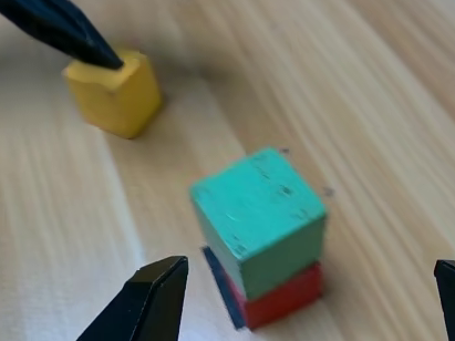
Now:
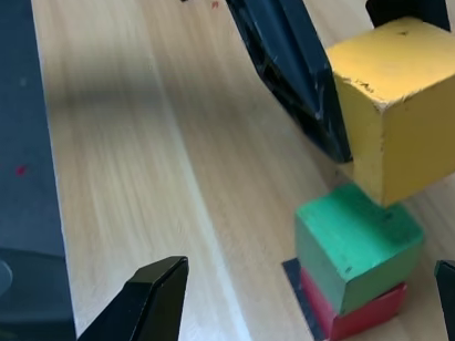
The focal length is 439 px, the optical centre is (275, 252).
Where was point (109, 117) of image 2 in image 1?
[23, 101]
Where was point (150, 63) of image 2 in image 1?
hidden
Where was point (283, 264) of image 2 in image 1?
[203, 248]
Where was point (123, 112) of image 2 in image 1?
[38, 95]
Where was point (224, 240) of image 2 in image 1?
[142, 226]
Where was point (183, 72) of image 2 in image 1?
hidden
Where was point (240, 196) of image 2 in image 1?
[161, 179]
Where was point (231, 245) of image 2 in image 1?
[150, 231]
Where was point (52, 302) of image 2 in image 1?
out of view
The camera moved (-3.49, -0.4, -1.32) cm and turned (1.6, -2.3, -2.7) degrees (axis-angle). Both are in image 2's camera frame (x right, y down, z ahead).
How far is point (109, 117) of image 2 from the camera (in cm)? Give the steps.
In image 1: (23, 101)
Lens distortion: small
Without the rotation = (23, 101) rotated by (-1.6, 2.3, 2.7) degrees = (55, 107)
Shift in x = 55 − 109 = -54 px
Pixels from centre = 55 − 275 = -220 px
Depth = (focal length × move right − pixels from centre × move ahead) ÷ shift = (439 × (-3.49) − (-220) × (-1.32)) ÷ (-54) = (-1532.11 − 290.4) ÷ (-54) = -1822.51 ÷ (-54) = 33.8 cm
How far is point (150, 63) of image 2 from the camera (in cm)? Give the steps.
In image 1: hidden, so can't triangulate
Estimated depth ≈ 35.7 cm
